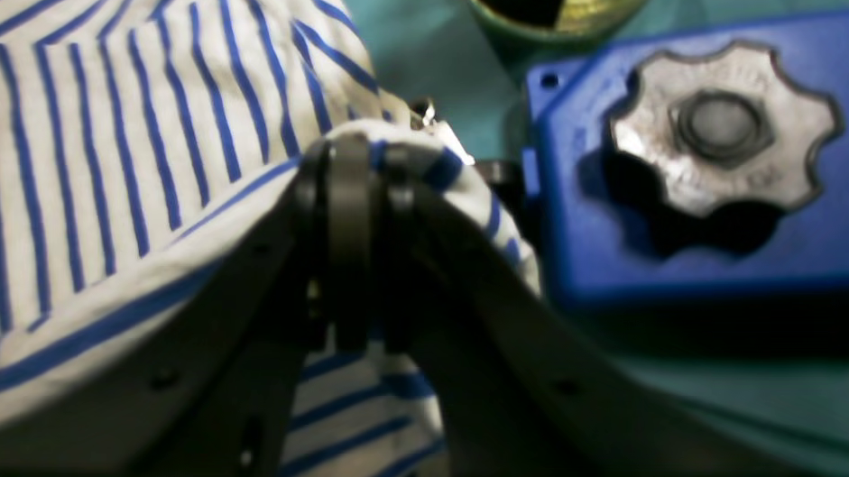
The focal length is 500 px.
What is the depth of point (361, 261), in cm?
9.3
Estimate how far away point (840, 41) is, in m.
0.17
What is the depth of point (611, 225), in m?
0.17
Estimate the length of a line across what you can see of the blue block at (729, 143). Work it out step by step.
Real size ≈ 9.7 cm
Edges: (718, 28), (745, 298)
Size in the image = √((745 − 718)² + (298 − 28)²) = 271 px
